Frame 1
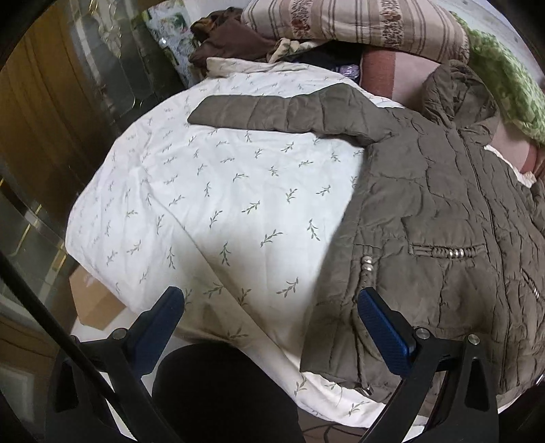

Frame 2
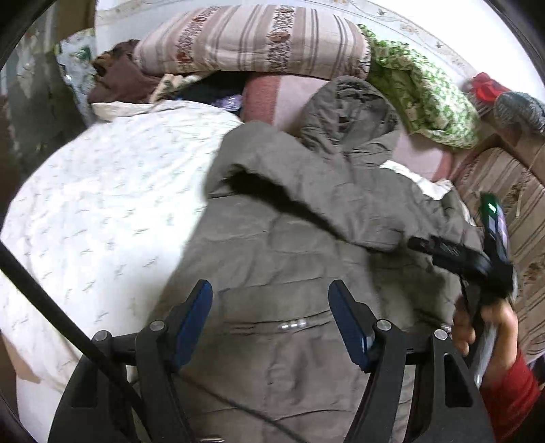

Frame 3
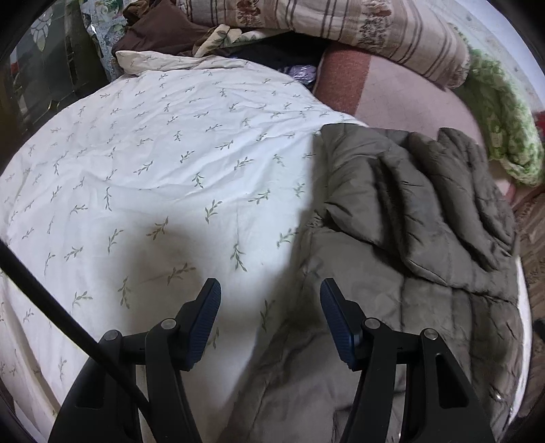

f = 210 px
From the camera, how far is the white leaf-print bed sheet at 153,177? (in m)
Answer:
0.203
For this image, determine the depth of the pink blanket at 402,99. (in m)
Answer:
0.348
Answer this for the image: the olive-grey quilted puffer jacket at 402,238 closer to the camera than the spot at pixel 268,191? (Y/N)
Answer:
Y
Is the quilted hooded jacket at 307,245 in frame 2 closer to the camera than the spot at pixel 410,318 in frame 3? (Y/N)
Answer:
N
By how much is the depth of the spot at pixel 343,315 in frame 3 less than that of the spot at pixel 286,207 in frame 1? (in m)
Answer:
0.174
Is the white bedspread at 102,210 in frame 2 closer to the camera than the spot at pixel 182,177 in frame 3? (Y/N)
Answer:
N
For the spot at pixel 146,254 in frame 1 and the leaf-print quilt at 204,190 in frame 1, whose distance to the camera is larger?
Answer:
leaf-print quilt at 204,190 in frame 1
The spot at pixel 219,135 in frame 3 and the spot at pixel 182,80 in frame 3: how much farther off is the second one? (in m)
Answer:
0.070
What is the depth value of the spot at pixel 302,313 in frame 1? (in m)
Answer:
0.186
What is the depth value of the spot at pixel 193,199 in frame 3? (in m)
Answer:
0.196
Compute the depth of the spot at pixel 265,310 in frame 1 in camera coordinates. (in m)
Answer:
0.190
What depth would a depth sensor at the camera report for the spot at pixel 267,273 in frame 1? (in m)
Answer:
0.209
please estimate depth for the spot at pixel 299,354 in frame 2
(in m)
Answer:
0.180
